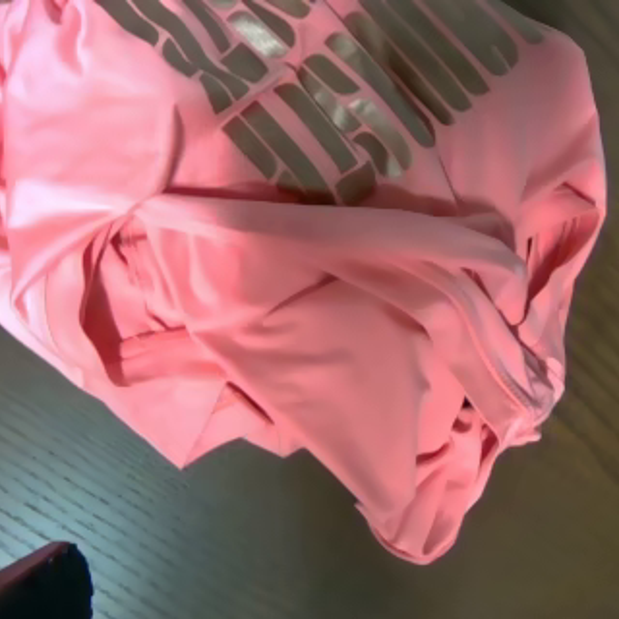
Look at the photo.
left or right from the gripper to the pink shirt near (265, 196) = left
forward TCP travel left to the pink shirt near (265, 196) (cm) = 18.1
